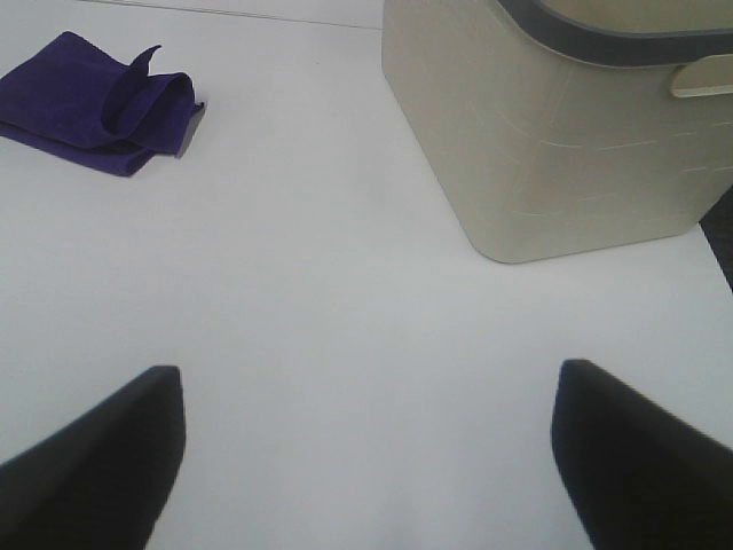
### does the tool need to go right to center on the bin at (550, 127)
yep

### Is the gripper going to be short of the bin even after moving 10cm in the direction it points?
yep

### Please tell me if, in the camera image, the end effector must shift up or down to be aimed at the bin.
In the picture, up.

